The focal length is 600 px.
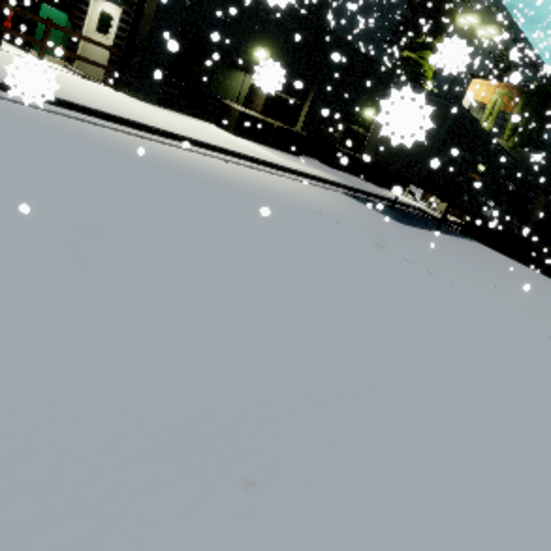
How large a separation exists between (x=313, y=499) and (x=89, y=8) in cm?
2130

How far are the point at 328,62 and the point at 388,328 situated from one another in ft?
66.0

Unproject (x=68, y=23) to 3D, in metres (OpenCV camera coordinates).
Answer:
(-6.36, -8.01, 22.01)

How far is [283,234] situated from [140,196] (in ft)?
8.35

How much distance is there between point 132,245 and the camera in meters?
7.05

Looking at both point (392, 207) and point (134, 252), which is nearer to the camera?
point (134, 252)

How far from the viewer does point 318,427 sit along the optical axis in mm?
4419

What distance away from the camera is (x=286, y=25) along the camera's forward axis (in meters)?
23.4

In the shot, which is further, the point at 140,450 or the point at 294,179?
the point at 294,179

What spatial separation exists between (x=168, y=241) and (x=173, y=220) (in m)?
1.09

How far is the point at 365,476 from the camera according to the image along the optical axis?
3.97 metres

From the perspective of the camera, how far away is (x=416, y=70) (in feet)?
111

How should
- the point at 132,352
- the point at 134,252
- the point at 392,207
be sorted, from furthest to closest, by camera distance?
1. the point at 392,207
2. the point at 134,252
3. the point at 132,352

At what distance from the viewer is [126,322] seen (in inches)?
199

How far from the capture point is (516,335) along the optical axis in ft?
33.7

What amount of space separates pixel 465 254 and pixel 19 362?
17.2 metres

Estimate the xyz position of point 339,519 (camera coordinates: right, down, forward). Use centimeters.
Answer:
(38, 144, 342)

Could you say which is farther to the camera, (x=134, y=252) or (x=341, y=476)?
(x=134, y=252)

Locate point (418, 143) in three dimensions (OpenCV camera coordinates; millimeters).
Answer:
(4838, -4341, 19939)

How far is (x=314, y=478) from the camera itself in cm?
377

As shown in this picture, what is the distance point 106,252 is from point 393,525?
13.6 ft

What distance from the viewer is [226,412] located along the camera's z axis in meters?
4.19

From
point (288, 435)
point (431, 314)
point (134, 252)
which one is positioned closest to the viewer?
point (288, 435)
